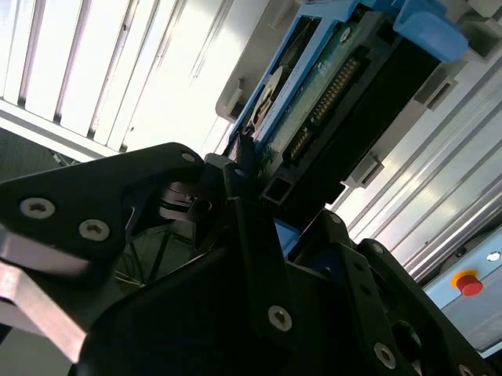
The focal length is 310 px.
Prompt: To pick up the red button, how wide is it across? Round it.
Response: 0.03 metres

